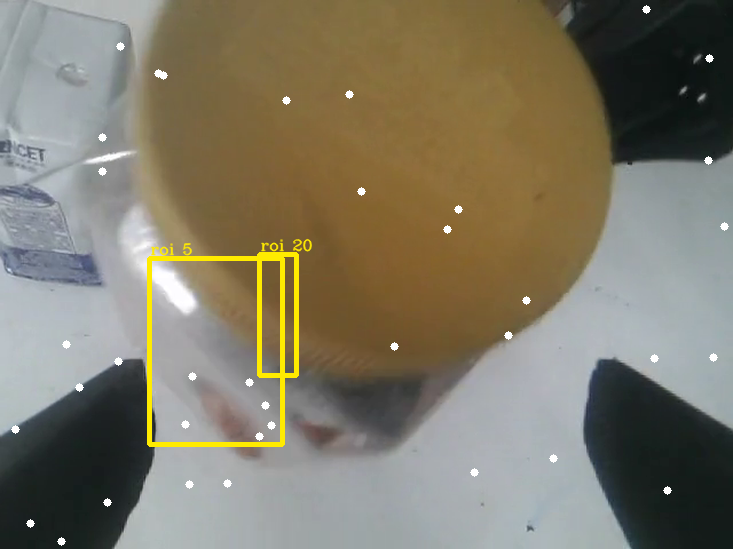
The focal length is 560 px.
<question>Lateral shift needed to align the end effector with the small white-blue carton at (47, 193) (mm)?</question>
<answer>91 mm left.</answer>
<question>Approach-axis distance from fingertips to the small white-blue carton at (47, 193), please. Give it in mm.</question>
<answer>54 mm.</answer>
